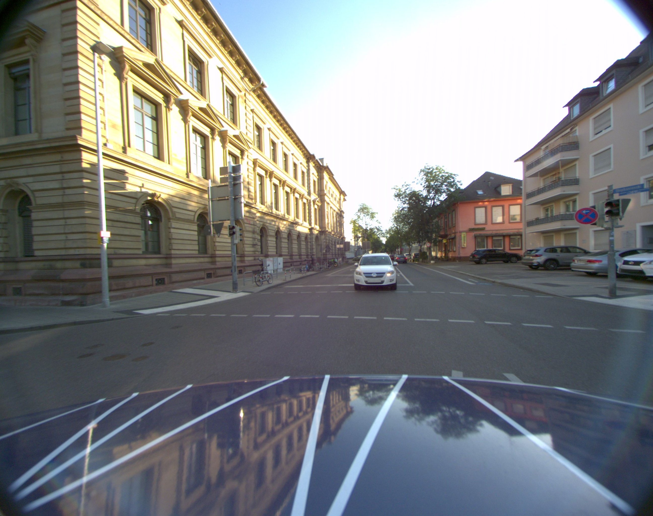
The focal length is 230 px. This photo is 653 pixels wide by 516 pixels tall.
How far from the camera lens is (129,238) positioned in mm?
9495

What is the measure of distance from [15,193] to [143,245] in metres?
4.12

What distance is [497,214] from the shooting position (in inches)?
1201

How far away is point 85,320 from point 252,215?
42.4ft

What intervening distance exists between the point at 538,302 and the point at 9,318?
17.0m

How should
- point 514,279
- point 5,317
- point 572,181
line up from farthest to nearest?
point 572,181 → point 514,279 → point 5,317

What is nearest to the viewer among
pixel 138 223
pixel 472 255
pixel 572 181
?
pixel 138 223

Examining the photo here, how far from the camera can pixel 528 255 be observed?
52.4 ft

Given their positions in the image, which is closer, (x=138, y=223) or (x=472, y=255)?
(x=138, y=223)

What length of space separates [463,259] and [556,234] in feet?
38.6

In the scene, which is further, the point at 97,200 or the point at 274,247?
the point at 274,247

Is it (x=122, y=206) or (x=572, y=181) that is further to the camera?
(x=572, y=181)

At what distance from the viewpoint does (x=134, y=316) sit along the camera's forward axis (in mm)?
7458

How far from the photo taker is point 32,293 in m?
8.24

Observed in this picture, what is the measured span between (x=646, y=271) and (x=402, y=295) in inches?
363

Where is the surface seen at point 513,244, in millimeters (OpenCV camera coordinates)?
(24536, -2151, 30343)

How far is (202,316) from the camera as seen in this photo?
23.9 feet

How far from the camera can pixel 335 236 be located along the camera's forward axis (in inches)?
1609

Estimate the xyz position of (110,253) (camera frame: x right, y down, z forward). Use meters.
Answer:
(-8.41, -0.27, 8.87)

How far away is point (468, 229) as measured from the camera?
31.3 metres

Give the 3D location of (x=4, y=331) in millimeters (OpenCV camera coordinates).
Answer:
(-8444, 1846, 5994)

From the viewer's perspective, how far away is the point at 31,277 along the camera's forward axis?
831cm

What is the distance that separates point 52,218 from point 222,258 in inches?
291
